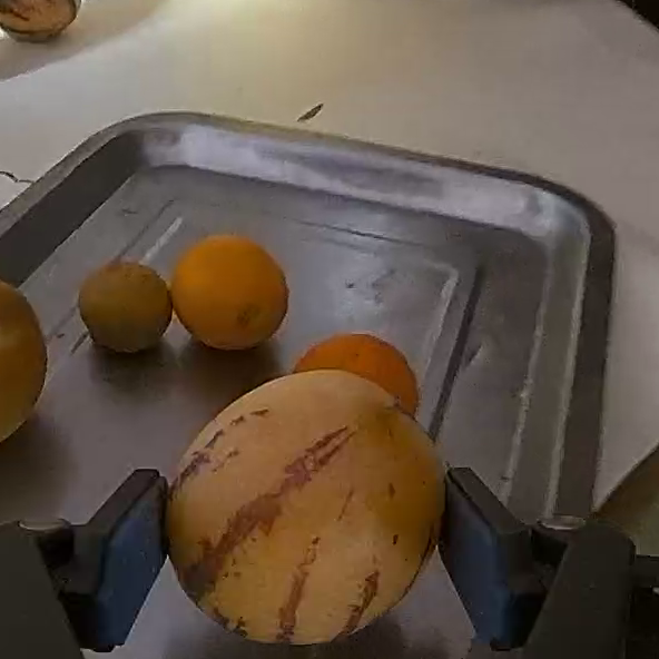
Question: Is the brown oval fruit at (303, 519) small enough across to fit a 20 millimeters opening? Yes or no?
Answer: no

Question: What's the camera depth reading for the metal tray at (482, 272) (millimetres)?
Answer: approx. 282 millimeters

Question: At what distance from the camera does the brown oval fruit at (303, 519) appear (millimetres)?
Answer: approx. 121 millimeters

